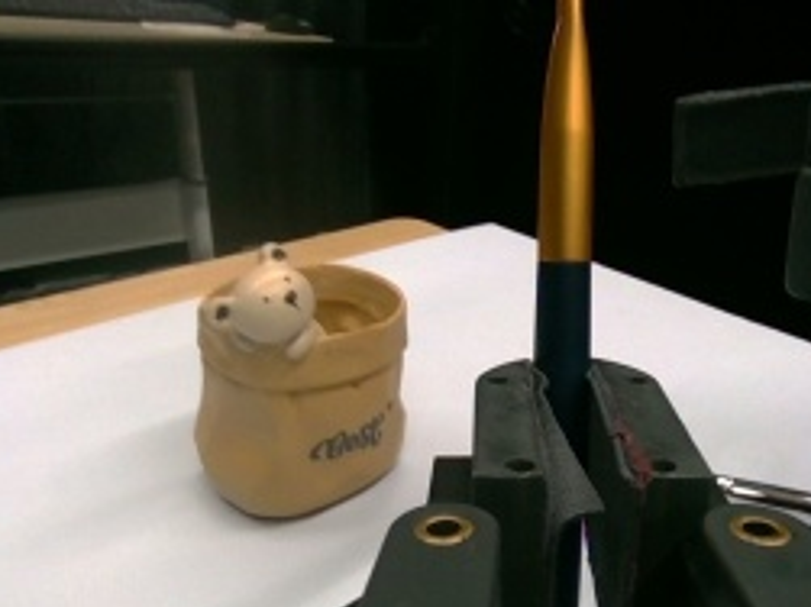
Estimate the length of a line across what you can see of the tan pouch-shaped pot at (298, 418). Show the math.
True size ~ 7.2 cm
Edge pixels: (206, 388), (400, 393)
Size in the image = sqrt((400 - 206)**2 + (393 - 388)**2) = 194 px
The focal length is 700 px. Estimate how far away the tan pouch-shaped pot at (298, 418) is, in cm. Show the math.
Depth = focal length * true size / size in the image = 700 * 7.2 / 194 = 26.0 cm
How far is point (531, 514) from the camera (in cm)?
7.0
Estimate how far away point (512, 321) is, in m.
0.450
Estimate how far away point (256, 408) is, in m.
0.249
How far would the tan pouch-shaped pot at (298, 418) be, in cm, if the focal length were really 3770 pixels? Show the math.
Depth = focal length * true size / size in the image = 3770 * 7.2 / 194 = 139.9 cm
